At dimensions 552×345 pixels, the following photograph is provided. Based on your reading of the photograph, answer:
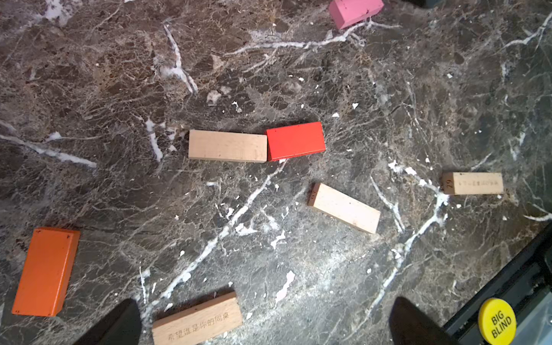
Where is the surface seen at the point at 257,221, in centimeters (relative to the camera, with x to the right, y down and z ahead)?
(-2.0, 4.6, 26.0)

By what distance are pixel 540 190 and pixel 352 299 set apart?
31.3cm

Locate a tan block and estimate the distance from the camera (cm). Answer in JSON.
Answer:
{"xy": [228, 145], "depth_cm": 24.4}

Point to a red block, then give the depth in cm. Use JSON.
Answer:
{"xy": [295, 140], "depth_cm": 26.3}

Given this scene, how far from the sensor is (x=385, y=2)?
1.085ft

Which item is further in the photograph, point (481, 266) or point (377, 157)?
point (481, 266)

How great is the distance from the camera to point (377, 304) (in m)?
0.287

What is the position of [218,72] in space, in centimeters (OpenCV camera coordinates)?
(-6.1, -9.8, 26.2)

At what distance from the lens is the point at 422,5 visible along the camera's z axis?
202mm

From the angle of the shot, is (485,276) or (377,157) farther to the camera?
(485,276)

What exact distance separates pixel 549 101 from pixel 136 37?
55.5 cm

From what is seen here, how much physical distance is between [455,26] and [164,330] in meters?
0.482

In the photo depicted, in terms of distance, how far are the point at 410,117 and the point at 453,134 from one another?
0.218 feet

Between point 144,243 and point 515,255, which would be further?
point 515,255

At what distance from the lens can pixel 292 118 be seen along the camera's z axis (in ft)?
0.922

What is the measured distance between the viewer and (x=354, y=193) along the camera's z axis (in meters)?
0.293

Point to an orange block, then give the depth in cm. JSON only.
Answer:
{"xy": [46, 272], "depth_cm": 19.3}

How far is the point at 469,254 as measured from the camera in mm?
328

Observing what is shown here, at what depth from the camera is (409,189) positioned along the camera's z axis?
0.314m

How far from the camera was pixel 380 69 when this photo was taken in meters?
0.318
